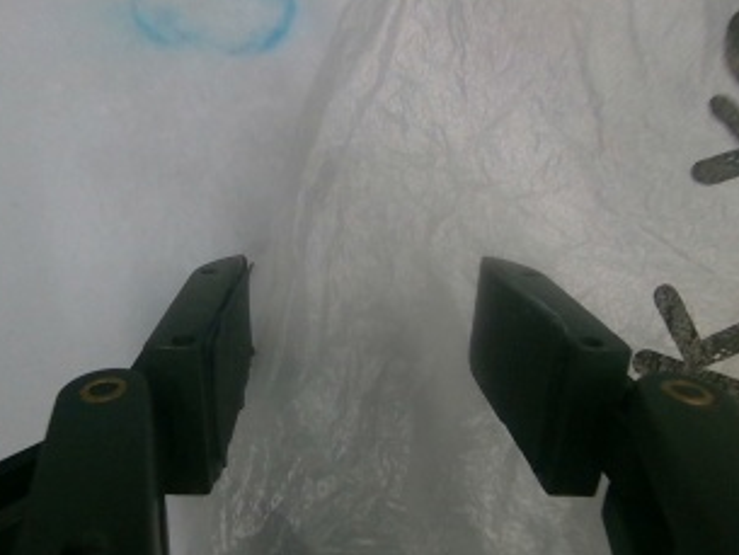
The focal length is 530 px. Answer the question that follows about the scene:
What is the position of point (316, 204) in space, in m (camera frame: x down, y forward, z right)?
(-0.018, 0.128, -0.013)

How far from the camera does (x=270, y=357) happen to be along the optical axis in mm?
109

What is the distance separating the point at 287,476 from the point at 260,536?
0.44 inches

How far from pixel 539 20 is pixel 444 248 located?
9.6 cm

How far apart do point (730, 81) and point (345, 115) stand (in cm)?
13.2

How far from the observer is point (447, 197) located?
142 millimetres

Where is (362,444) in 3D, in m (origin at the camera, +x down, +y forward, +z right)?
(0.032, 0.101, -0.002)

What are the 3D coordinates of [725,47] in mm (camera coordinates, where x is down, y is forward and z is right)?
(-77, 188, 118)

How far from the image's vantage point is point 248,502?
9.2cm

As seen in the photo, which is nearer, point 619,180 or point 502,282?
point 502,282

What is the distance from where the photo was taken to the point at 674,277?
15.3cm

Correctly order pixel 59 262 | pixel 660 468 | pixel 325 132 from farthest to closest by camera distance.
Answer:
pixel 325 132 > pixel 59 262 > pixel 660 468

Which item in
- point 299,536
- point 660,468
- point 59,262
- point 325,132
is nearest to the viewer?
point 660,468

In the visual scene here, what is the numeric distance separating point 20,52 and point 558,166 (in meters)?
0.157

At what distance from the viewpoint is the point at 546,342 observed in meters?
0.082

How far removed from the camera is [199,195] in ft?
0.435

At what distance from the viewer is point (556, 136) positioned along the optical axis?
16.7cm

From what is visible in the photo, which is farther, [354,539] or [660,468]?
[354,539]

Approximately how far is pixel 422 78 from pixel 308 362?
9.7 cm

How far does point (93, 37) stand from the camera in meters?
0.144

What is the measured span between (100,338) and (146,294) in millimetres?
14

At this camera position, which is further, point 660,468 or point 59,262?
point 59,262

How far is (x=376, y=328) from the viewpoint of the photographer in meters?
0.116
